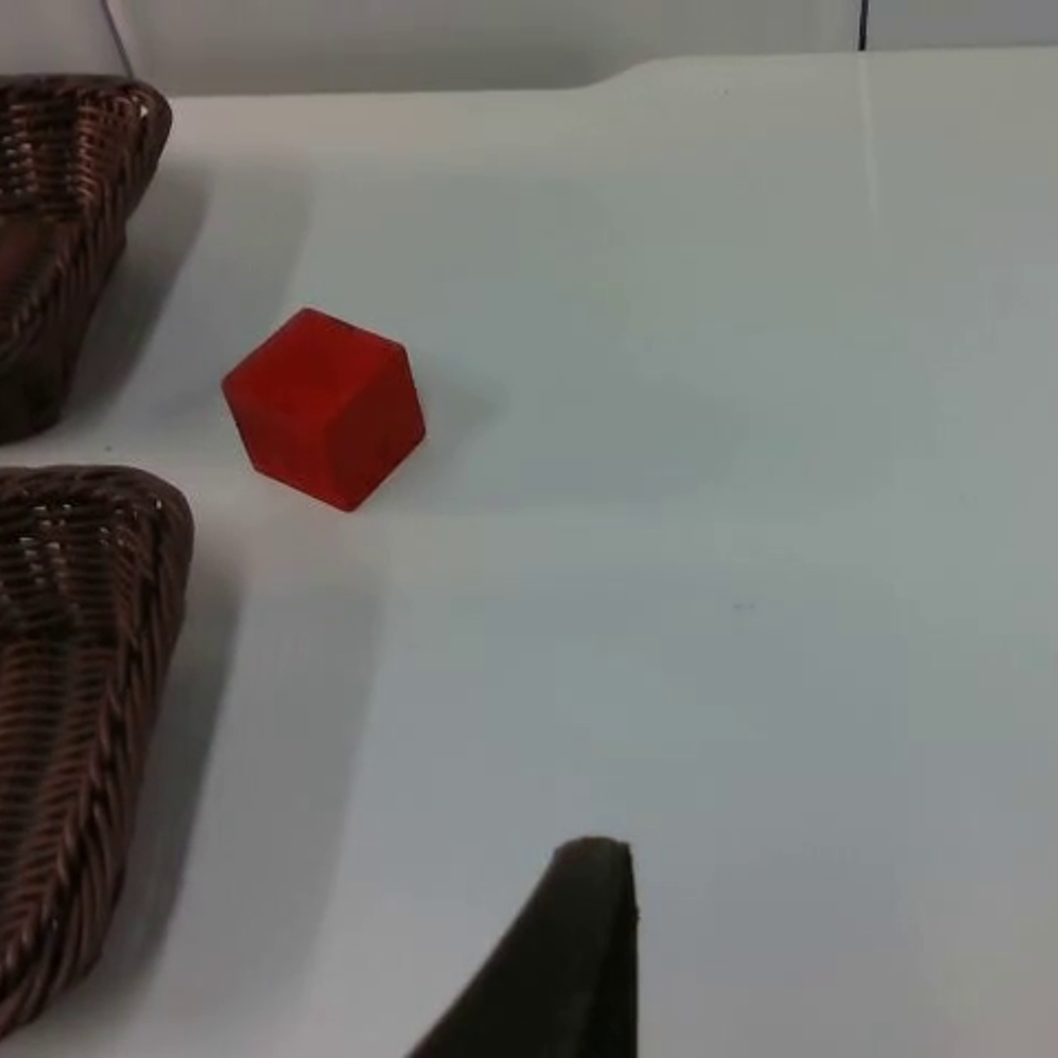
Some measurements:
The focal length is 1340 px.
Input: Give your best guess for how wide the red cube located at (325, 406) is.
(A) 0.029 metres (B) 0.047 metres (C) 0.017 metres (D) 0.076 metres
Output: (D) 0.076 metres
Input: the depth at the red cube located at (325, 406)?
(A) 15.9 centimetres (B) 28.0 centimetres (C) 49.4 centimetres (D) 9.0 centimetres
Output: (C) 49.4 centimetres
